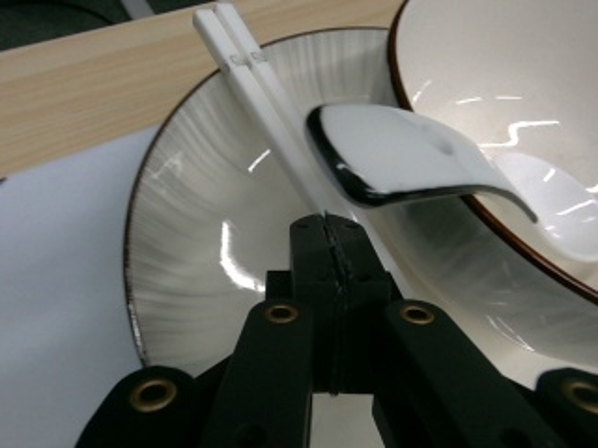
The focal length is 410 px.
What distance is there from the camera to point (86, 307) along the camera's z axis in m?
0.126

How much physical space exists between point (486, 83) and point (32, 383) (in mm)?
167

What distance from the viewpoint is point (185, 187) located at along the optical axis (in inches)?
5.04

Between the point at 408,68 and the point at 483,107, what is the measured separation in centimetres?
4.2

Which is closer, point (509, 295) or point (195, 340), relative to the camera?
point (509, 295)

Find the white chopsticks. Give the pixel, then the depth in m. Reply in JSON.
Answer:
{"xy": [266, 103], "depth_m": 0.126}

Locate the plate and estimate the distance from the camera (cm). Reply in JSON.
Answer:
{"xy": [193, 245], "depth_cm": 12.4}

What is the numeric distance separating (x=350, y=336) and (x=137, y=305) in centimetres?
5.3

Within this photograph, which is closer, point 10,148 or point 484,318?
point 484,318

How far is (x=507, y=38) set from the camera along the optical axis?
12.9cm

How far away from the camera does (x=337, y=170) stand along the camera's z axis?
1.98 inches

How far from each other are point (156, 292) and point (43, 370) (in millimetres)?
46

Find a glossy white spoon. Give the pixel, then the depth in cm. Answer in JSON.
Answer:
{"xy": [415, 168], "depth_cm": 5.5}

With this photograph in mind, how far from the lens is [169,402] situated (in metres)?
0.054

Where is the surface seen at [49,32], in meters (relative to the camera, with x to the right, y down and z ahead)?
(-0.735, -0.564, 1.164)

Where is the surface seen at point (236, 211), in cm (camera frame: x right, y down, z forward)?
(-2.2, -0.4, 13.9)

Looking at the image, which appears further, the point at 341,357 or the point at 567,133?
the point at 567,133

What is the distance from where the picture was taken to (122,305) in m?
0.128

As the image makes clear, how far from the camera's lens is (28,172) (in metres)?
0.144

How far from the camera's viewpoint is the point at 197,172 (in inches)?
5.22
